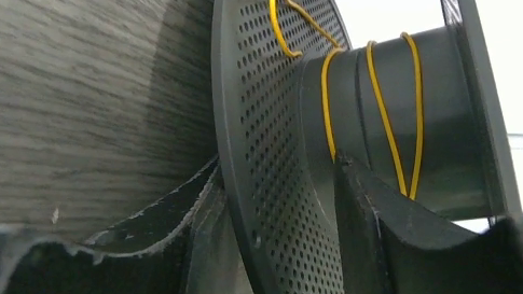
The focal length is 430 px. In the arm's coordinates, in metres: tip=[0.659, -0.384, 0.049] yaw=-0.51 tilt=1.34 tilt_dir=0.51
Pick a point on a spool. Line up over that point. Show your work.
Spool: pixel (275, 156)
Going straight down, the gripper lands at: (286, 161)
Offset right in the image ≈ -0.010 m
Offset up in the image ≈ 0.002 m
Image right, in the arm's axes = (cos(yaw), sin(yaw)) = (cos(-0.51), sin(-0.51)) = (0.873, -0.488)
Image up, in the arm's axes = (-sin(yaw), cos(yaw)) = (0.488, 0.873)
Move = offset right * image right + offset up * image up = -0.010 * (0.873, -0.488) + 0.002 * (0.488, 0.873) = (-0.008, 0.007) m
New position = tip + move = (0.659, -0.384) + (-0.008, 0.007) = (0.651, -0.377) m
Length of the move = sqrt((-0.008)^2 + 0.007^2) = 0.011 m
Lined up before the move (within 0.02 m)? 0.011 < 0.02, so yes
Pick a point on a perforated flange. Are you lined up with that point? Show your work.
Perforated flange: pixel (287, 237)
Going straight down, the gripper lands at: (286, 161)
Offset right in the image ≈ -0.015 m
Offset up in the image ≈ -0.023 m
Image right, in the arm's axes = (cos(yaw), sin(yaw)) = (cos(-0.51), sin(-0.51)) = (0.873, -0.488)
Image up, in the arm's axes = (-sin(yaw), cos(yaw)) = (0.488, 0.873)
Move = offset right * image right + offset up * image up = -0.015 * (0.873, -0.488) + (-0.023) * (0.488, 0.873) = (-0.024, -0.013) m
New position = tip + move = (0.659, -0.384) + (-0.024, -0.013) = (0.635, -0.397) m
Length of the move = sqrt((-0.024)^2 + (-0.013)^2) = 0.027 m
Lined up (within 0.02 m)? 0.027 >= 0.02, so no
